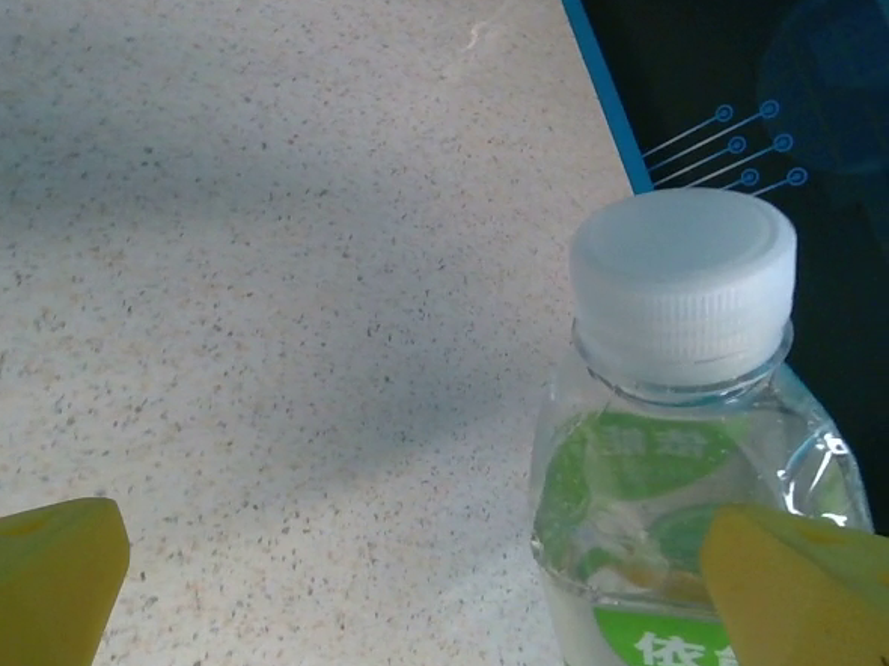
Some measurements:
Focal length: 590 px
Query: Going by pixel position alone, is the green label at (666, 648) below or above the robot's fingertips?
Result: below
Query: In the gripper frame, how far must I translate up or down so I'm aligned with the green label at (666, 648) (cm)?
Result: 3.1cm down
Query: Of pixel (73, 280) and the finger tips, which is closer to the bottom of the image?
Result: the finger tips
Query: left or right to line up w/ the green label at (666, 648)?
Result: right
